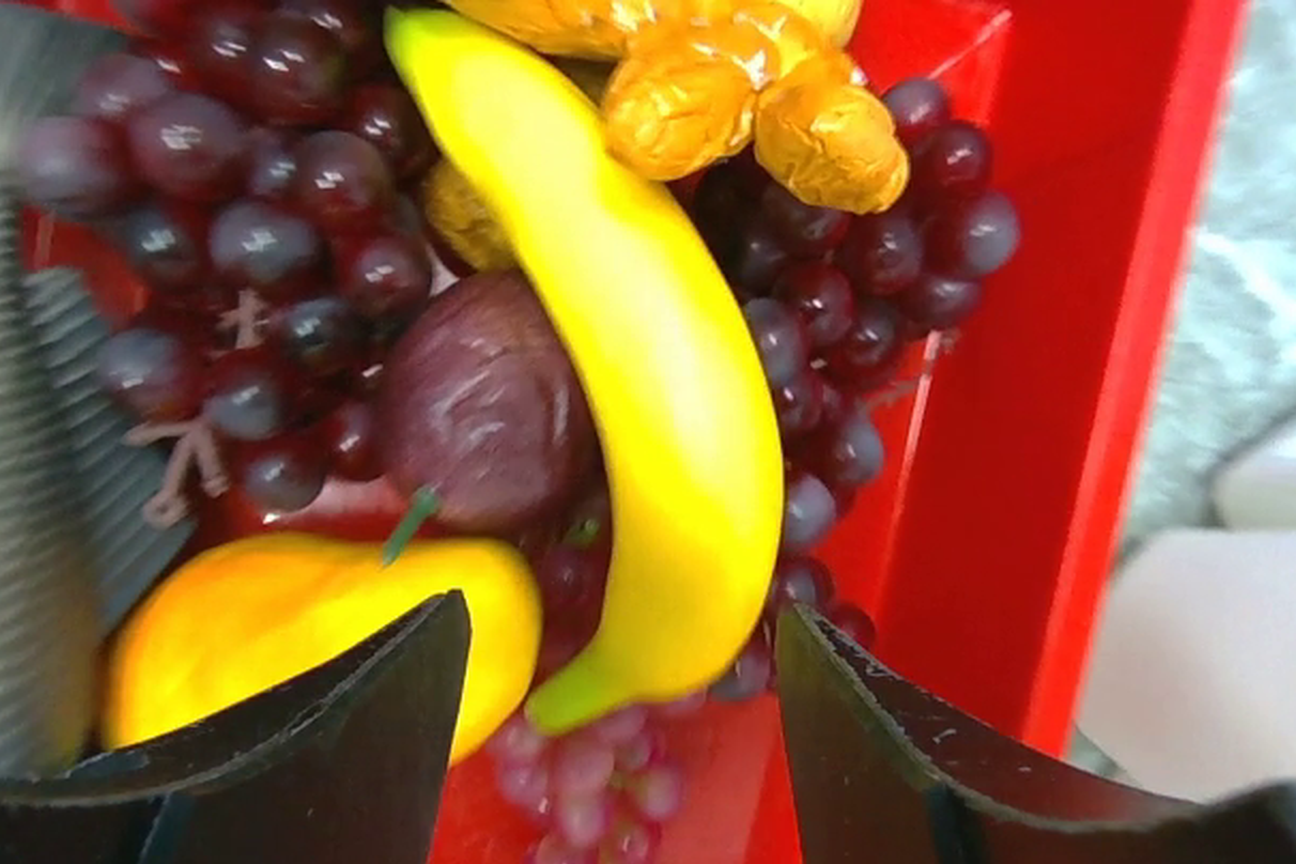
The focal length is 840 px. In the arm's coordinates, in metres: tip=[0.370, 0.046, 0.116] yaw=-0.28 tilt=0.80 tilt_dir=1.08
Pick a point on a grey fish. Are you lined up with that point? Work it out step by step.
Grey fish: at (60, 572)
Going straight down, the gripper lands at: (593, 583)
Error right in the picture ≈ -0.109 m
Error up in the picture ≈ 0.004 m
Picture right, in the arm's axes = (cos(yaw), sin(yaw)) = (cos(-0.28), sin(-0.28)) = (0.961, -0.276)
Picture up, in the arm's axes = (-sin(yaw), cos(yaw)) = (0.276, 0.961)
Move = error right × picture right + error up × picture up = -0.109 × (0.961, -0.276) + 0.004 × (0.276, 0.961) = (-0.104, 0.034) m
New position = tip + move = (0.370, 0.046) + (-0.104, 0.034) = (0.266, 0.080) m
Length of the move = √((-0.104)² + 0.034²) = 0.109 m
Lined up (within 0.02 m)? 0.109 ≥ 0.02, so no
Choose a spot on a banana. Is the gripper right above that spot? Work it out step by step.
Banana: at (625, 276)
Going straight down, the gripper lands at: (593, 583)
Error right in the picture ≈ 0.003 m
Error up in the picture ≈ 0.062 m
Picture right, in the arm's axes = (cos(yaw), sin(yaw)) = (cos(-0.28), sin(-0.28)) = (0.961, -0.276)
Picture up, in the arm's axes = (-sin(yaw), cos(yaw)) = (0.276, 0.961)
Move = error right × picture right + error up × picture up = 0.003 × (0.961, -0.276) + 0.062 × (0.276, 0.961) = (0.020, 0.059) m
New position = tip + move = (0.370, 0.046) + (0.020, 0.059) = (0.390, 0.105) m
Length of the move = √(0.020² + 0.059²) = 0.062 m
Lined up (within 0.02 m)? 0.062 ≥ 0.02, so no
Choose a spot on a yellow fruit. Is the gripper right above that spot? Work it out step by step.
Yellow fruit: at (264, 608)
Going straight down, the gripper lands at: (593, 583)
Error right in the picture ≈ -0.071 m
Error up in the picture ≈ -0.006 m
Picture right, in the arm's axes = (cos(yaw), sin(yaw)) = (cos(-0.28), sin(-0.28)) = (0.961, -0.276)
Picture up, in the arm's axes = (-sin(yaw), cos(yaw)) = (0.276, 0.961)
Move = error right × picture right + error up × picture up = -0.071 × (0.961, -0.276) + (-0.006) × (0.276, 0.961) = (-0.070, 0.014) m
New position = tip + move = (0.370, 0.046) + (-0.070, 0.014) = (0.300, 0.060) m
Length of the move = √((-0.070)² + 0.014²) = 0.071 m
Lined up (within 0.02 m)? 0.071 ≥ 0.02, so no
